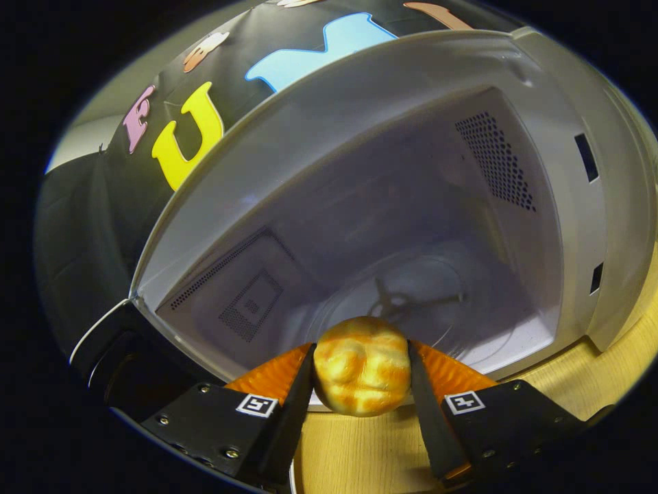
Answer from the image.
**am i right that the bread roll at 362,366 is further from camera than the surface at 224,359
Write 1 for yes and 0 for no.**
0

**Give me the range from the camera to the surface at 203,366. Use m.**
0.140

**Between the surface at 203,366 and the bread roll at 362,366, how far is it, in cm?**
13.6

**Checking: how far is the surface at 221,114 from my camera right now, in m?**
0.412

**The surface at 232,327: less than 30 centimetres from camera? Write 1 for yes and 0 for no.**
1

